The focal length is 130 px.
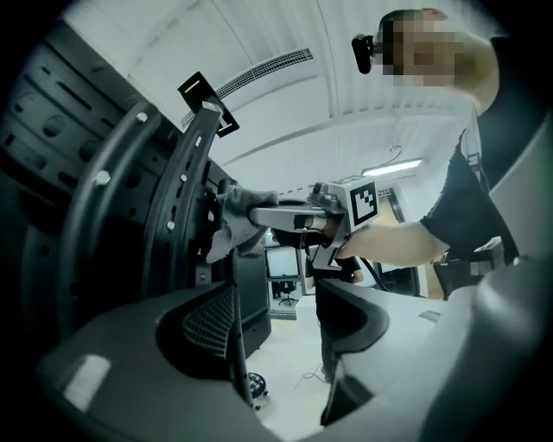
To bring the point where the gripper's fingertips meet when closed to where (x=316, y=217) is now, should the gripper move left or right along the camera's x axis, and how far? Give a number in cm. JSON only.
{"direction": "right", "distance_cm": 4.6}

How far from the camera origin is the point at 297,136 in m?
1.486

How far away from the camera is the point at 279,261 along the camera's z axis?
3.305 m

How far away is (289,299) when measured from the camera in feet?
10.775

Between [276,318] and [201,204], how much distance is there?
136.39 inches

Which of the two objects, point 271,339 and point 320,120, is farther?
point 271,339

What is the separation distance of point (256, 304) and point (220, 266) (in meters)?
0.395

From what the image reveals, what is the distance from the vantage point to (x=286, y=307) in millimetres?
3241

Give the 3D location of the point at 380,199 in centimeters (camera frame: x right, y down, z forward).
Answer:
(259.3, -47.8, 271.5)

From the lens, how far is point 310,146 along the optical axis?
1.874 m

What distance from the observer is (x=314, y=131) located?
1412mm

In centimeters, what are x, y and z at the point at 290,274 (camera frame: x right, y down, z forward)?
(37.0, 140.8, 311.3)

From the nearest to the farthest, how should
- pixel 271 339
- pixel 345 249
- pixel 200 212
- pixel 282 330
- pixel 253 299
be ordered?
pixel 345 249 → pixel 200 212 → pixel 253 299 → pixel 271 339 → pixel 282 330

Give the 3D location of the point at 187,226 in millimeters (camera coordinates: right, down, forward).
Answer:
(-154, 13, 200)

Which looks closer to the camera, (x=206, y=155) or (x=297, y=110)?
(x=206, y=155)

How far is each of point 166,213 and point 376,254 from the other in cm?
35.2

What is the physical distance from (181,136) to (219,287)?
463mm

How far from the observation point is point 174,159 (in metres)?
0.192

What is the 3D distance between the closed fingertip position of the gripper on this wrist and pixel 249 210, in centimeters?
10.2

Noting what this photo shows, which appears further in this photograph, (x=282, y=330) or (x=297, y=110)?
(x=282, y=330)

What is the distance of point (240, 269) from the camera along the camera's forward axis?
1.476 feet

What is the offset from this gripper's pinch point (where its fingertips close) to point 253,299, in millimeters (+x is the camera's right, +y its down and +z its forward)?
(-101, 280, 379)

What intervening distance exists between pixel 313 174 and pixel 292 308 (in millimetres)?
3403

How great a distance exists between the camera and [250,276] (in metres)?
0.504

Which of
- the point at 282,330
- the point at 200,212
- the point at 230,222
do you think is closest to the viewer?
the point at 230,222

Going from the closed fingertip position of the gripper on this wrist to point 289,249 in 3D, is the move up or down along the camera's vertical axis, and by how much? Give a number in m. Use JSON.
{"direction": "down", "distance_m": 0.737}

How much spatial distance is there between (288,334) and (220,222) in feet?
9.048
